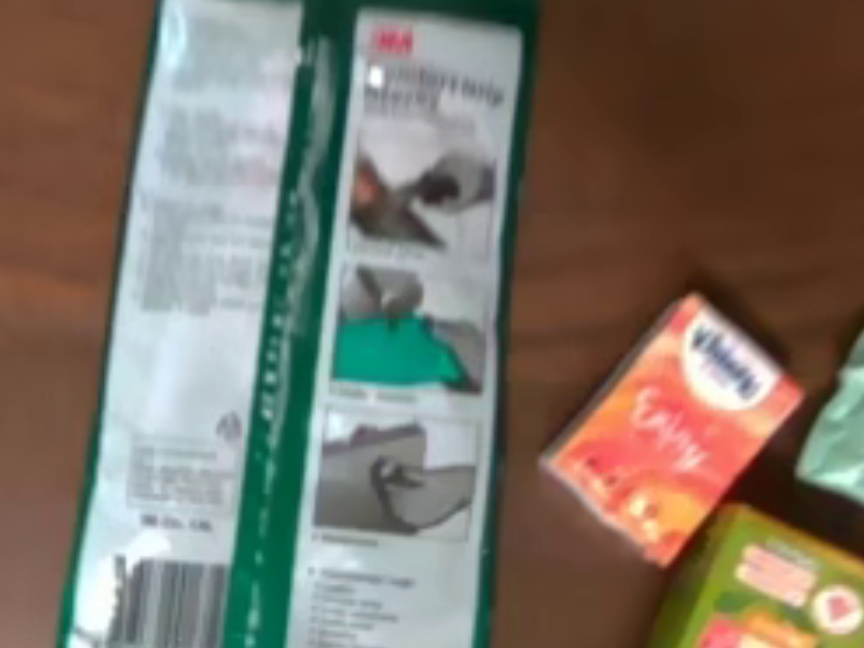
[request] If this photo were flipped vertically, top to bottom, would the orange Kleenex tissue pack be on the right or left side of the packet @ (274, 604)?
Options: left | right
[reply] right
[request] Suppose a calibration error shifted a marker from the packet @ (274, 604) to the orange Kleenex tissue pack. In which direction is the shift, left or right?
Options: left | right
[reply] right
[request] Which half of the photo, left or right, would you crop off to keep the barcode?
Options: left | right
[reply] right
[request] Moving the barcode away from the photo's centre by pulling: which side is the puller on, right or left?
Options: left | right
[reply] left
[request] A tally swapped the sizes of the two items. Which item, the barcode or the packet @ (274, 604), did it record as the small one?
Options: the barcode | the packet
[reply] the packet
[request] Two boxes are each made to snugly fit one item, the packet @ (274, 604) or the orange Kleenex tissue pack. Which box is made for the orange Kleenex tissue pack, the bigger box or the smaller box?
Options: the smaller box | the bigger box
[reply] the smaller box
